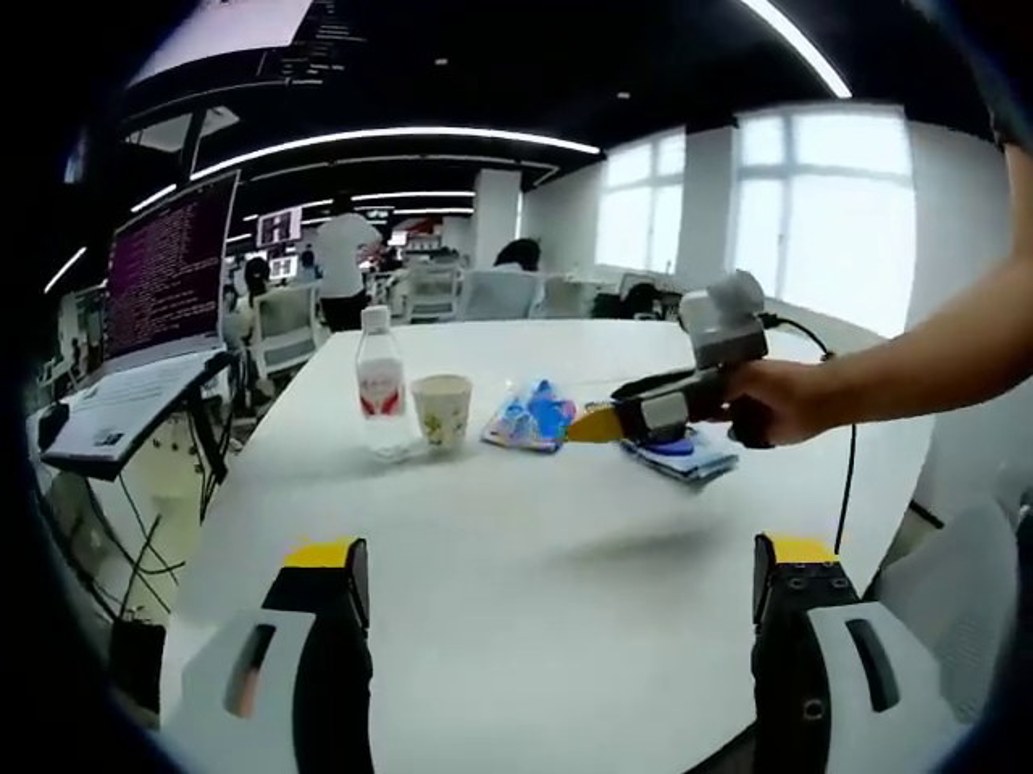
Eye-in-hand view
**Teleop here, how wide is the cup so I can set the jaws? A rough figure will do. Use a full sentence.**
Edge to edge, the cup spans 58 mm.

